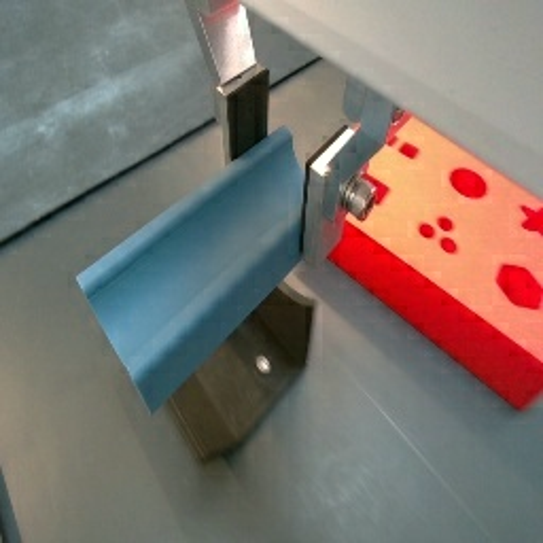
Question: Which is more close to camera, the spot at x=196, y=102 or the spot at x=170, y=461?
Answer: the spot at x=170, y=461

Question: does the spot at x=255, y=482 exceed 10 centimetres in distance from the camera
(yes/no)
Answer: yes

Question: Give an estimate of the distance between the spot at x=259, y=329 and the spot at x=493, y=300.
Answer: roughly 18.9 centimetres

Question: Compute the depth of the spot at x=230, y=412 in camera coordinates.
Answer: roughly 26.0 centimetres

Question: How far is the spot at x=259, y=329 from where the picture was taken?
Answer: roughly 29.5 centimetres

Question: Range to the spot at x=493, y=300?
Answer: roughly 25.7 centimetres

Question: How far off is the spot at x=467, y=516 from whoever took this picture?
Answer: roughly 23.0 centimetres

